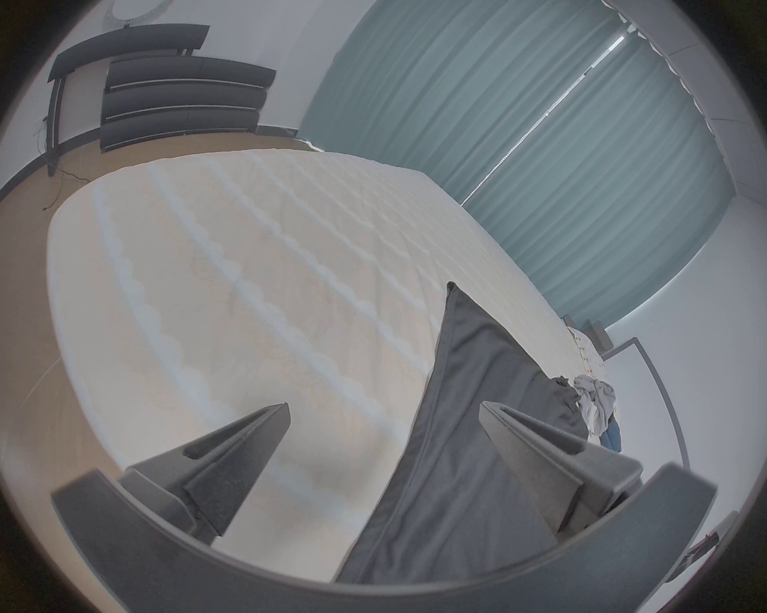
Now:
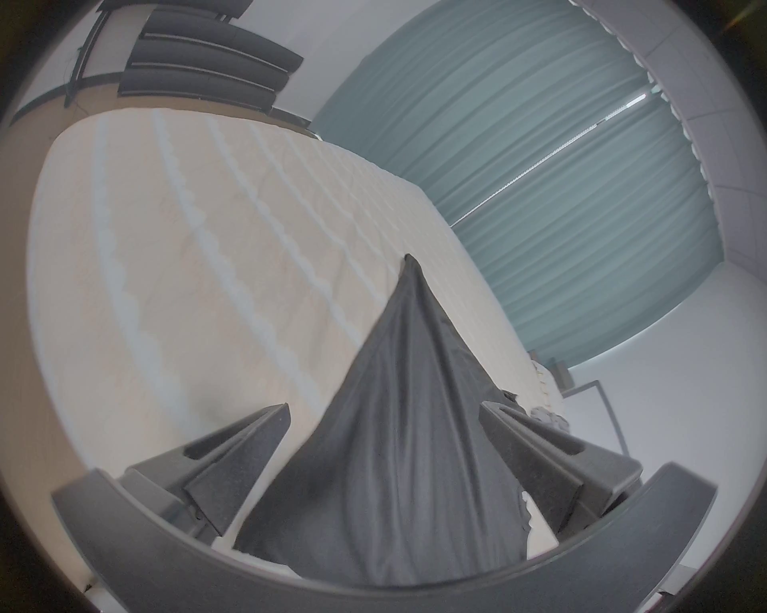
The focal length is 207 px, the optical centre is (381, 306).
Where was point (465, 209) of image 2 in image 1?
[474, 183]
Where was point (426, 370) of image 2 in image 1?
[474, 366]
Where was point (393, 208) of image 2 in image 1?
[406, 203]
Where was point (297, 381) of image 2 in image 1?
[367, 406]
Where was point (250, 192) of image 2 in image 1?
[273, 229]
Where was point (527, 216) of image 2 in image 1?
[537, 180]
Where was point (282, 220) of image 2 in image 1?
[311, 249]
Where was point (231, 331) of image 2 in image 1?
[299, 376]
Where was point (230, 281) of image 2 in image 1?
[283, 328]
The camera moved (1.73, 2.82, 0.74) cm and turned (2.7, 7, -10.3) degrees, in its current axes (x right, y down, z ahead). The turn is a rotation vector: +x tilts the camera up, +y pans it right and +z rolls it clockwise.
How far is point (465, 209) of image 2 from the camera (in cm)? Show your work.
Match in image 1: (474, 183)
Lens distortion: too large to triangulate
Estimated depth ≈ 142.4 cm
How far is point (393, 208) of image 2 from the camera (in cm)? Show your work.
Match in image 1: (406, 203)
Lens distortion: small
Corrected for the turn = (406, 203) rotated by (-2.7, -7, 10.3) degrees = (397, 220)
Disparity in y = 220 - 208 = 12 px
Pixels from centre = 220 - 306 = -86 px
Depth = (focal length × move down - pixels from centre × move ahead) / disparity = (207 × 2.82 - (-86) × 0.74) / 12 = (583.74 - (-63.64)) / 12 = 647.38 / 12 = 53.9 cm
